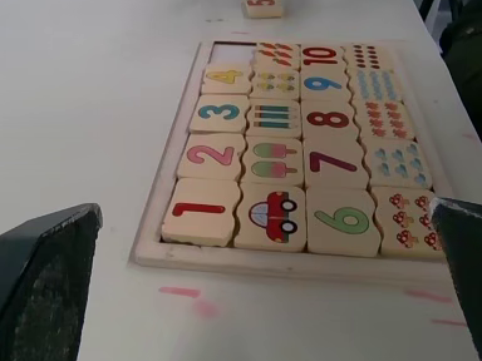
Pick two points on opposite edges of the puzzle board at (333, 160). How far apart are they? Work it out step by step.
Real size ≈ 13.2 cm
Edge pixels: (165, 148), (442, 168)
Size in pixels = √((442 - 165)² + (168 - 148)²) = 278 px
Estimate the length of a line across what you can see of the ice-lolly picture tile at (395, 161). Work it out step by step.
Real size ≈ 2.9 cm
Edge pixels: (364, 160), (426, 163)
Size in pixels = √((426 - 364)² + (163 - 160)²) = 62 px
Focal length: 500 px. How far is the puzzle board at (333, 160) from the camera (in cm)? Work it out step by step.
Distance from the camera = focal length × real size / size in pixels = 500 × 13.2 / 278 = 23.7 cm
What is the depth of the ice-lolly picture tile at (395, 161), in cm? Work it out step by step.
Distance from the camera = focal length × real size / size in pixels = 500 × 2.9 / 62 = 23.4 cm
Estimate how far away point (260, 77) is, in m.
0.29
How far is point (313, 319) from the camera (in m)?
0.17
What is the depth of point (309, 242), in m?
0.19
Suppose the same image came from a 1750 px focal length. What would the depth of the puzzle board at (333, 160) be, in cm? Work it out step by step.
Distance from the camera = focal length × real size / size in pixels = 1750 × 13.2 / 278 = 83.1 cm
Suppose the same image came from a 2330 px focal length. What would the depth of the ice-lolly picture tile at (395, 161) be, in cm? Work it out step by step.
Distance from the camera = focal length × real size / size in pixels = 2330 × 2.9 / 62 = 109.0 cm
